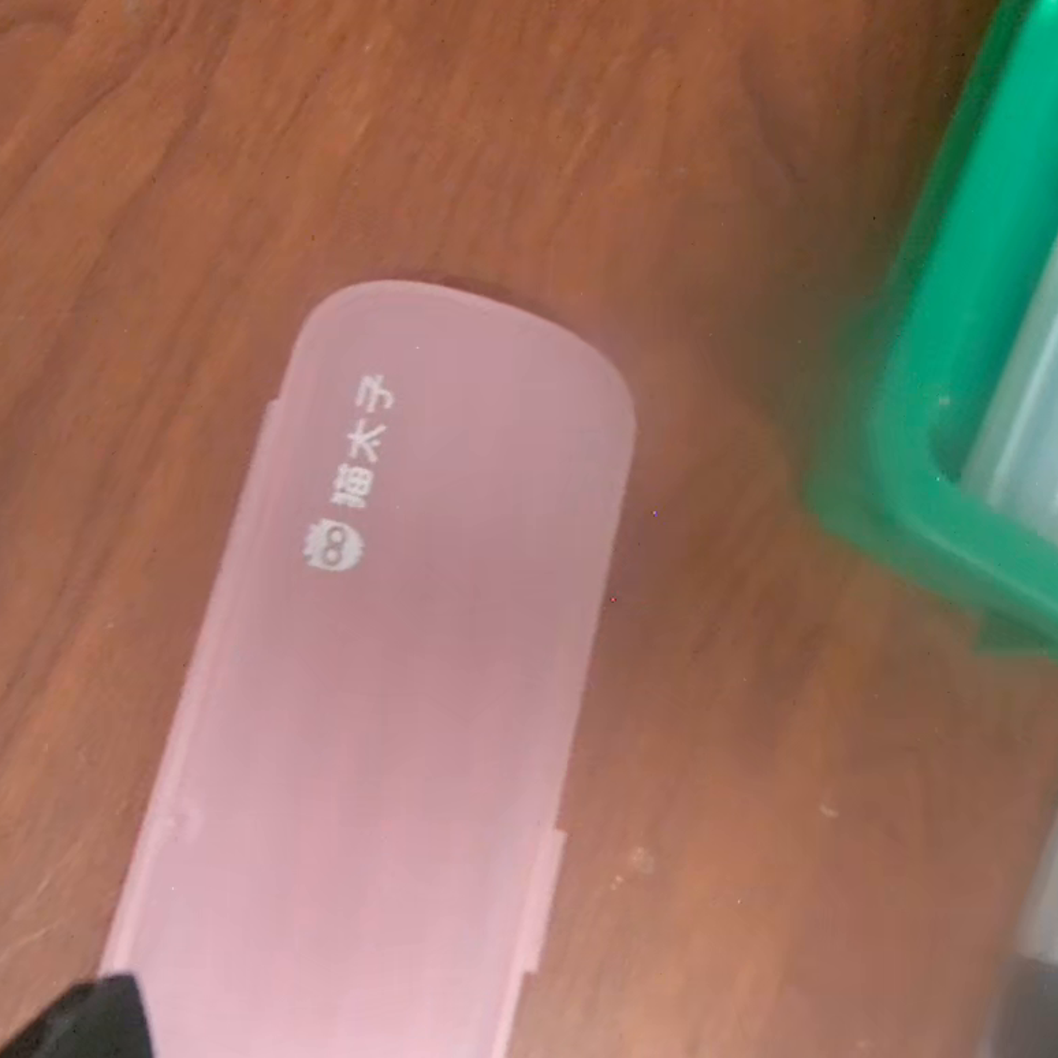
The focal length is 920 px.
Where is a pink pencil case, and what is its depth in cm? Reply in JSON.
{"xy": [341, 883], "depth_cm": 17.4}
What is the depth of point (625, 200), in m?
0.224
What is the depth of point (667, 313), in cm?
22.1
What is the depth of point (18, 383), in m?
0.192
